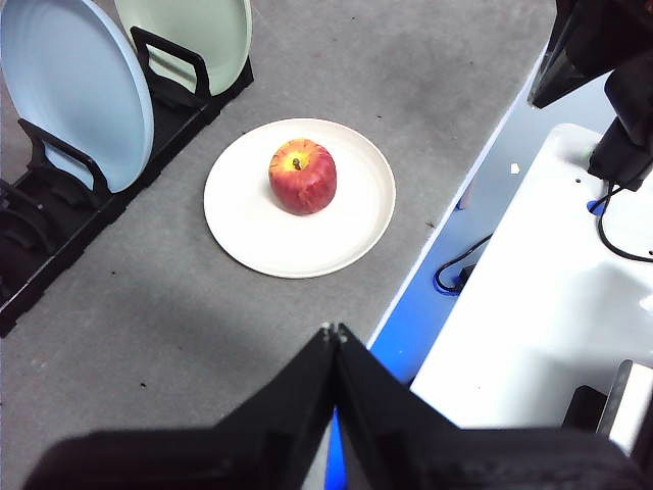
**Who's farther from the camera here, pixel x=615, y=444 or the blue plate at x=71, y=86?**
The more distant is the blue plate at x=71, y=86.

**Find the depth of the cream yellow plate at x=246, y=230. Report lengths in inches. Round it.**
It's about 19 inches away.

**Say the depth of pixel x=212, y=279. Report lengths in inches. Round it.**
Roughly 18 inches.

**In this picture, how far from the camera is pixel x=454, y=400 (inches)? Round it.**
The depth is 16 inches.

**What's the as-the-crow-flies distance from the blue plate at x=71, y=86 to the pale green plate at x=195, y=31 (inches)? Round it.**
Close to 6 inches.

